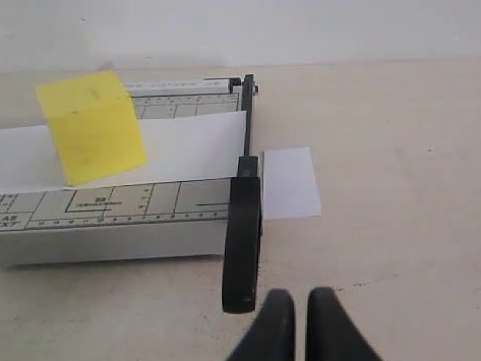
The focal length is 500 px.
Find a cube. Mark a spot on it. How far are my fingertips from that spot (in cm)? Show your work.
Where the fingertips would meet: pixel (301, 323), depth ≈ 12.0 cm
Cube: pixel (89, 126), depth ≈ 36.5 cm
Forward = object depth - fingertip depth = 36.5 - 12.0 = 24.5 cm
Right of the fingertips ≈ -15.4 cm
Down from the fingertips ≈ -7.8 cm
Distance = √(forward² + right² + down²) = √(24.5² + (-15.4)² + (-7.8)²) = 30.0 cm
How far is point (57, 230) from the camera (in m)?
0.34
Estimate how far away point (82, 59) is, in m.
0.65
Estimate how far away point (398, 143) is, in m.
0.50
